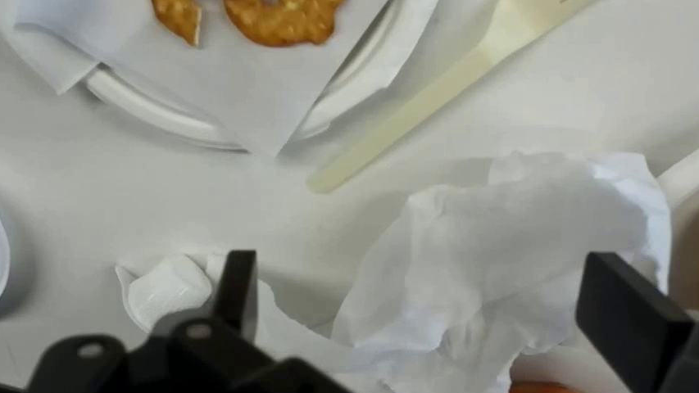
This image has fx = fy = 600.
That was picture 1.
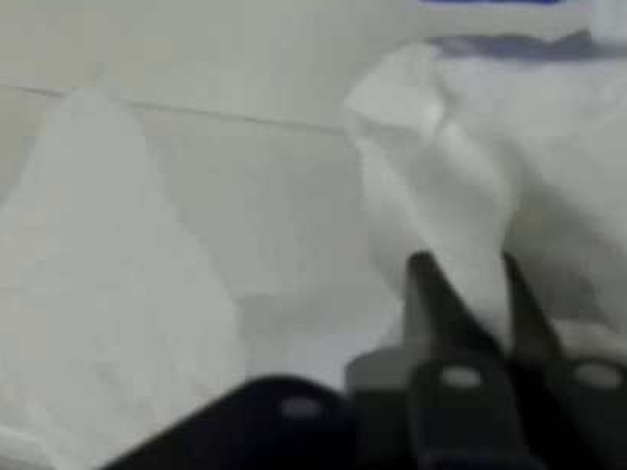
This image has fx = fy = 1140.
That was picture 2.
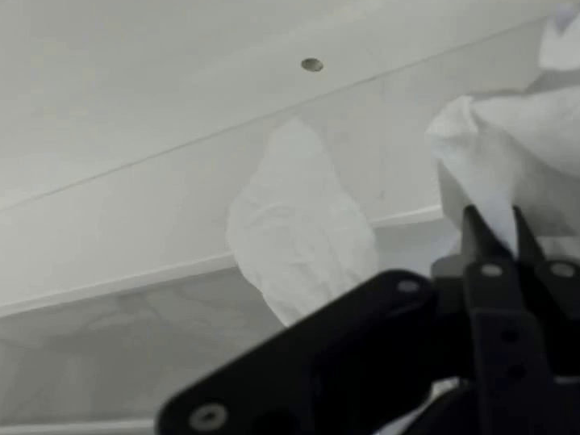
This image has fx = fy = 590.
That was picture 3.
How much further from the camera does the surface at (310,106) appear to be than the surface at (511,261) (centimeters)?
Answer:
28.5 centimetres
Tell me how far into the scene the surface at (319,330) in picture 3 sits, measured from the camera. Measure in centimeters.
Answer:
10.7 centimetres
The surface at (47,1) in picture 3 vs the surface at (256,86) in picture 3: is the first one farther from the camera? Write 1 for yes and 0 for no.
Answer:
0
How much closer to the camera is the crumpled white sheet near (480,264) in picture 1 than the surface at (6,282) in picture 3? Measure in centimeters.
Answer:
38.2 centimetres
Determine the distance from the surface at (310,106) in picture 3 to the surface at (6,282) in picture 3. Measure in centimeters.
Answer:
36.4 centimetres
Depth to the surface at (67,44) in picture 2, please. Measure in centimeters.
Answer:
31.2 centimetres
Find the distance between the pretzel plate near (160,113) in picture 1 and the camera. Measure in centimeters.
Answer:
23.2 centimetres
